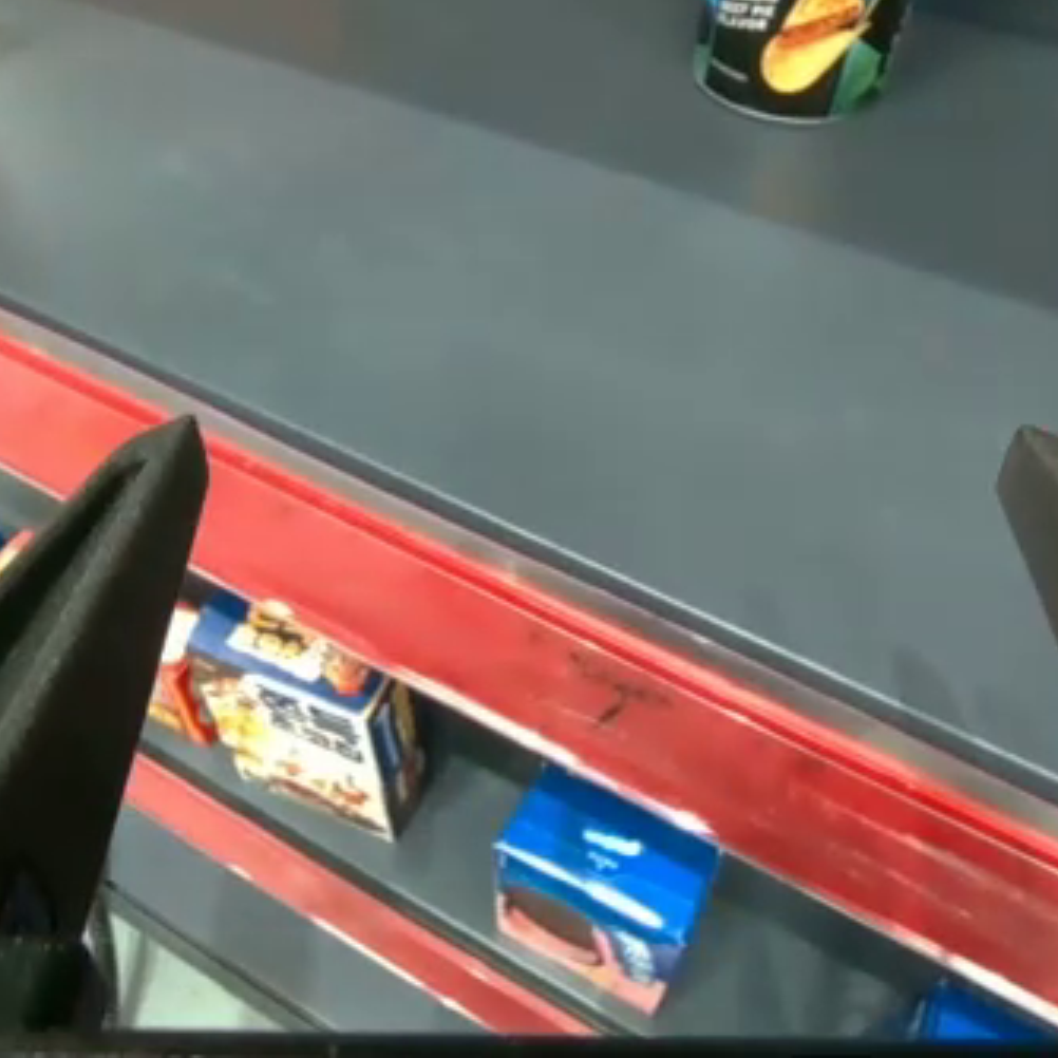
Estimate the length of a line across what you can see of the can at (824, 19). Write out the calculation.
True size ≈ 6.8 cm
Edges: (701, 19), (904, 19)
Size in pixels = 904 - 701 = 203 px
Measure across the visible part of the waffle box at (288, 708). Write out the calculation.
True size ≈ 14.5 cm
Edges: (192, 647), (416, 790)
Size in pixels = √((416 - 192)² + (790 - 647)²) = 266 px
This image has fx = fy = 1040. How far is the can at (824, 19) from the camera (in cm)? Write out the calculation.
Distance from the camera = focal length × true size / size in pixels = 1040 × 6.8 / 203 = 34.8 cm
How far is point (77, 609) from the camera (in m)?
0.089
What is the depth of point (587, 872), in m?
0.454
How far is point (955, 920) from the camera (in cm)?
25.4
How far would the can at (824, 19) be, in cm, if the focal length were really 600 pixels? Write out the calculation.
Distance from the camera = focal length × true size / size in pixels = 600 × 6.8 / 203 = 20.1 cm
